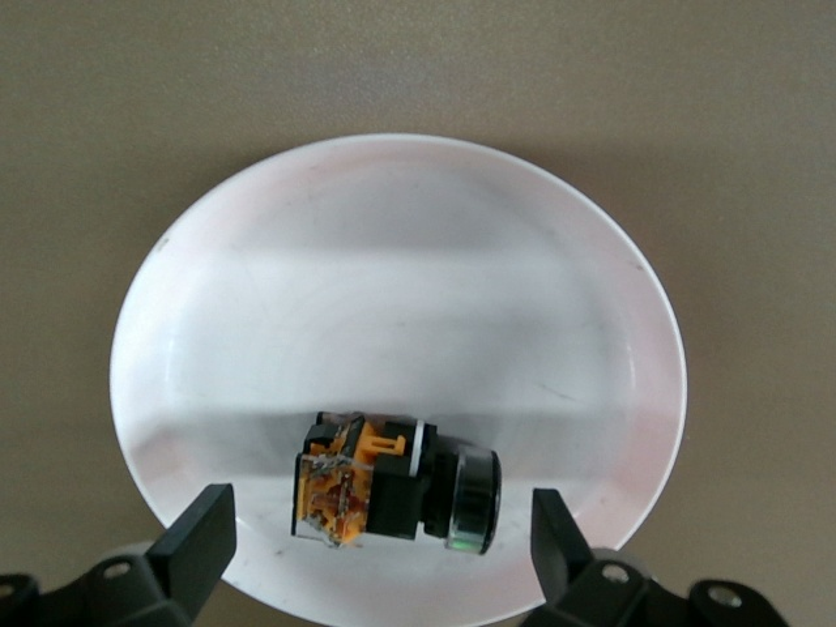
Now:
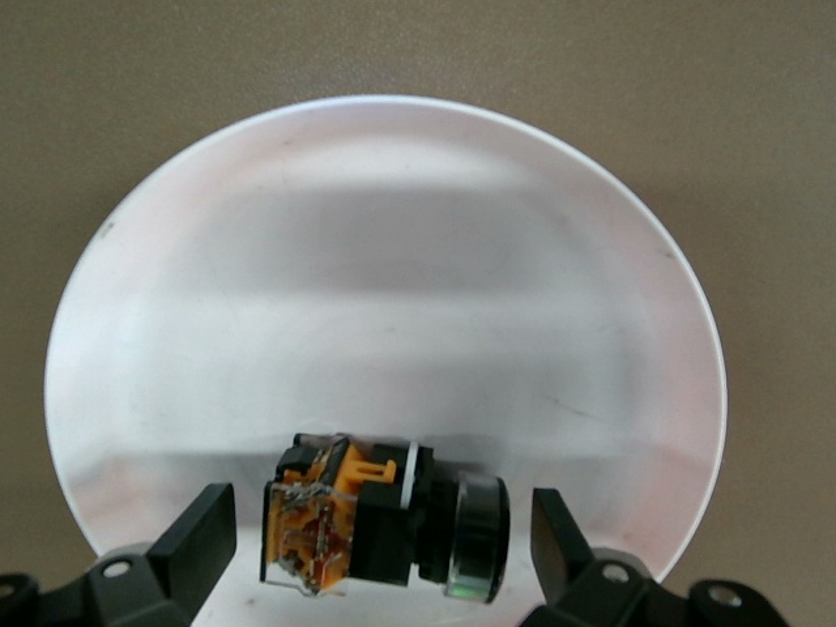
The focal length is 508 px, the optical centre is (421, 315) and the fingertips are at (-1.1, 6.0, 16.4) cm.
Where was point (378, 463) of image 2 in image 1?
[389, 437]
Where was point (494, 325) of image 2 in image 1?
[490, 321]
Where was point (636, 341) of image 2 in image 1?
[612, 337]
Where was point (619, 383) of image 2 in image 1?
[598, 371]
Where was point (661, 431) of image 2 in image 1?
[633, 412]
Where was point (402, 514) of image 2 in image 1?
[410, 481]
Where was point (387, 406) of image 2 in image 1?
[397, 388]
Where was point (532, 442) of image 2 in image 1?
[522, 419]
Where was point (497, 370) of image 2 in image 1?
[492, 358]
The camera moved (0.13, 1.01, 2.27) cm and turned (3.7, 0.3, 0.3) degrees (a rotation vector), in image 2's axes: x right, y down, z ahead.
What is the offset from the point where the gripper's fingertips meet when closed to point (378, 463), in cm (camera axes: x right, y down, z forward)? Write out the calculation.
Match in image 1: (389, 437)
Lens distortion: small
Without the rotation = (389, 437) rotated by (-3.7, -0.3, -0.3) degrees = (386, 473)
Shift in y = 473 - 463 = 10 px
Pixels from centre = 473 - 315 = 158 px
Depth = (focal length * move down - pixels from centre * move ahead) / shift = (508 * 1.01 - 158 * 2.27) / 10 = (513.08 - 358.66) / 10 = 154.42 / 10 = 15.4 cm
Right of the camera = (x - centre x) * depth / focal length = (378 - 421) * 15.4 / 508 = -1.3 cm
Down from the camera = (y - centre y) * depth / focal length = (463 - 315) * 15.4 / 508 = 4.5 cm
From the fingertips = (right, down, depth) - fingertips = (-1.3, 4.5, 15.4) - (-1.1, 6.0, 16.4) = (-0.2, -1.5, -1.0) cm
Between the fingers? maybe
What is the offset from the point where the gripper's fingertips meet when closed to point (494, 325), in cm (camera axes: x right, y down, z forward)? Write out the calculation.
Match in image 1: (490, 321)
Lens distortion: small
Without the rotation = (490, 321) rotated by (-3.7, -0.3, -0.3) degrees = (488, 354)
Shift in y = 354 - 325 = 29 px
Pixels from centre = 354 - 315 = 39 px
Depth = (focal length * move down - pixels from centre * move ahead) / shift = (508 * 1.01 - 39 * 2.27) / 29 = (513.08 - 88.53) / 29 = 424.55 / 29 = 14.6 cm
Right of the camera = (x - centre x) * depth / focal length = (494 - 421) * 14.6 / 508 = 2.1 cm
Down from the camera = (y - centre y) * depth / focal length = (325 - 315) * 14.6 / 508 = 0.3 cm
From the fingertips = (right, down, depth) - fingertips = (2.1, 0.3, 14.6) - (-1.1, 6.0, 16.4) = (3.2, -5.7, -1.8) cm
Between the fingers? no
